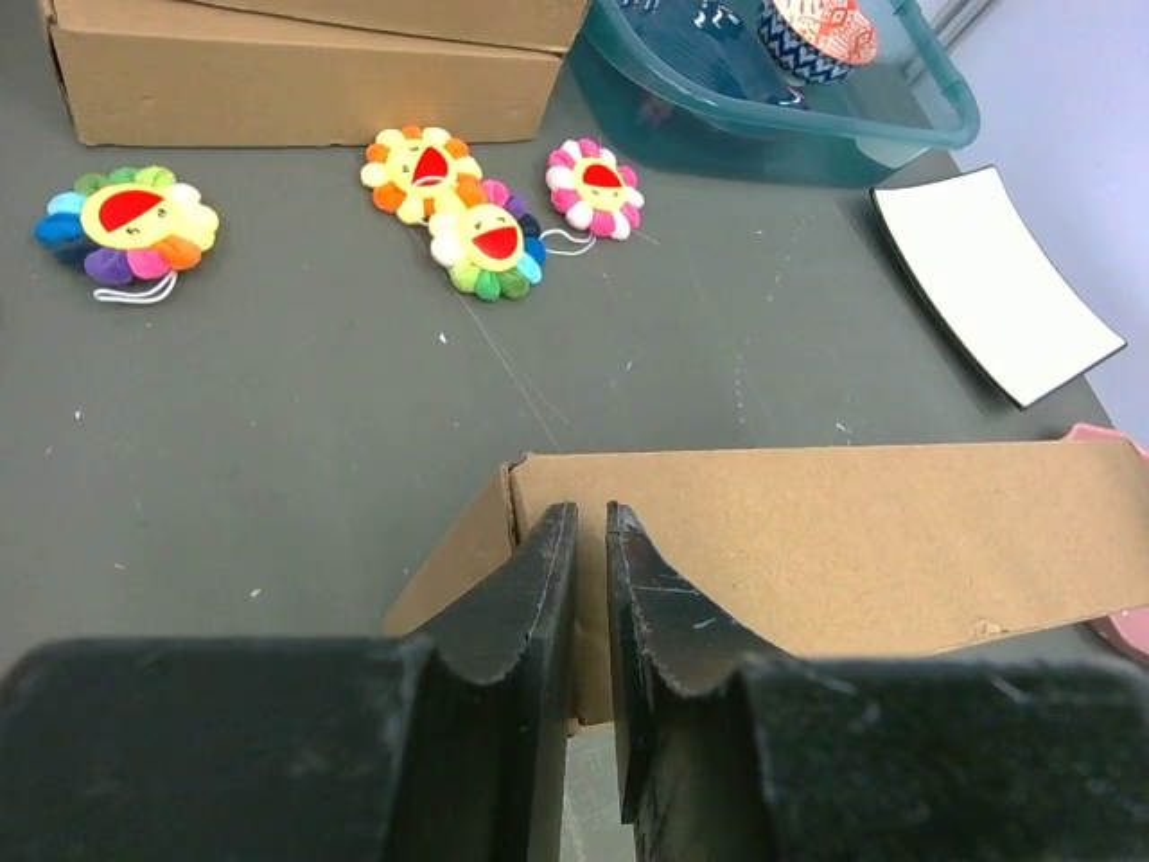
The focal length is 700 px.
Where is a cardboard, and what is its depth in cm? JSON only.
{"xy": [157, 72], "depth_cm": 32.9}
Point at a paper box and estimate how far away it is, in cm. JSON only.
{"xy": [544, 26], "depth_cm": 39.9}
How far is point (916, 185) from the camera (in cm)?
62.0
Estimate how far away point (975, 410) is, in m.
0.55
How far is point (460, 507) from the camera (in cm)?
34.4
